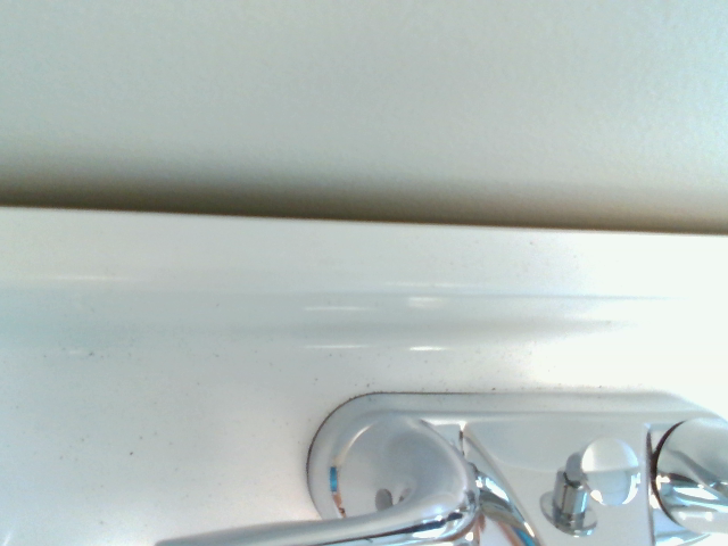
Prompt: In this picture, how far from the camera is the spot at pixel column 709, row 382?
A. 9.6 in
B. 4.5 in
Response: A.

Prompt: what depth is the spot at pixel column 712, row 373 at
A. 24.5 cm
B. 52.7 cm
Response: A.

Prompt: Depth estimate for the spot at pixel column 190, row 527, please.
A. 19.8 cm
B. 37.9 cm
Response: A.

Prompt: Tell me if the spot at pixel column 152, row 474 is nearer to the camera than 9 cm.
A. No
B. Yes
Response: A.

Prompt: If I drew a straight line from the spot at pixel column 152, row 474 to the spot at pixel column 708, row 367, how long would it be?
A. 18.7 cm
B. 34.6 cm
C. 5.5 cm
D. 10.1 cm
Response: A.

